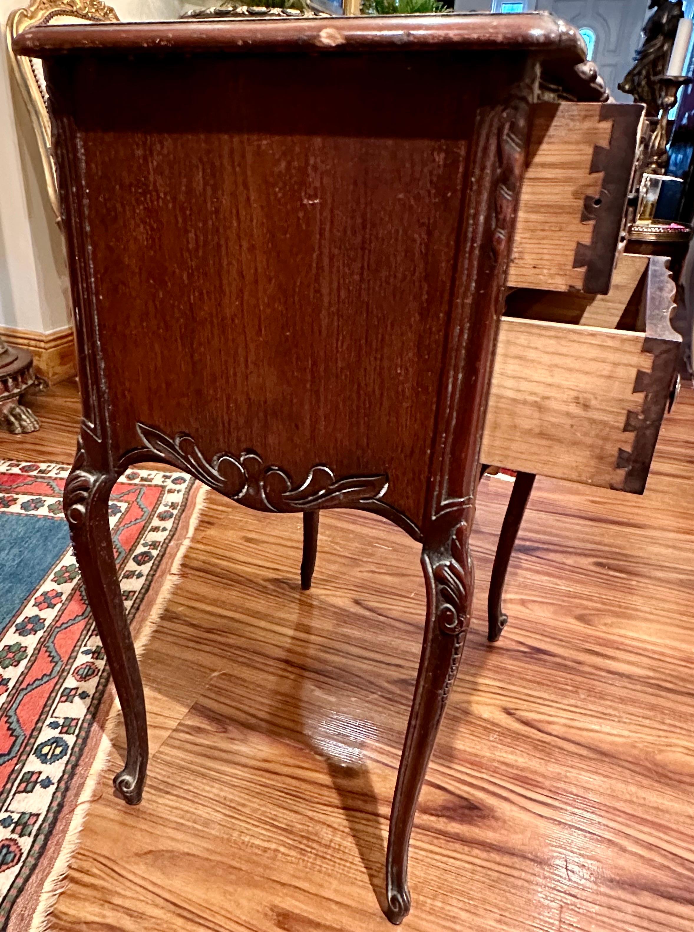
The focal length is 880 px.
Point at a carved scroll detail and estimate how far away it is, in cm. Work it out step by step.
Pixel: (264, 477)
Edge pixels: (144, 444), (377, 499)
Span in pixels = √((377 - 144)² + (499 - 444)²) = 239 px
Physical span ≈ 20.9 cm
Distance from the camera = focal length × physical span / span in pixels = 880 × 20.9 / 239 = 77.0 cm
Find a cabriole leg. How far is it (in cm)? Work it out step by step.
Pixel: (428, 696)
Edge pixels: (388, 917), (458, 526)
Span in pixels = √((458 - 388)² + (917 - 526)²) = 397 px
Physical span ≈ 34.1 cm
Distance from the camera = focal length × physical span / span in pixels = 880 × 34.1 / 397 = 75.6 cm
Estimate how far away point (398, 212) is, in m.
0.639
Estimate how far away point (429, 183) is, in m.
0.624
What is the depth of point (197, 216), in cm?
69.2
